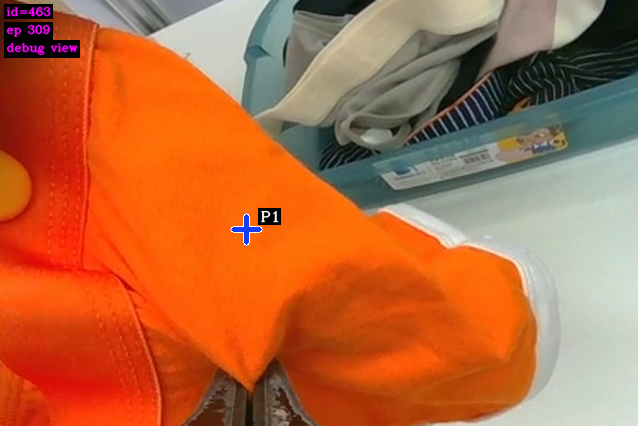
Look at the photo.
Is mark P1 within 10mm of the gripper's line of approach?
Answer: no
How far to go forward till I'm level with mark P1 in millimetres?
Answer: about 15mm
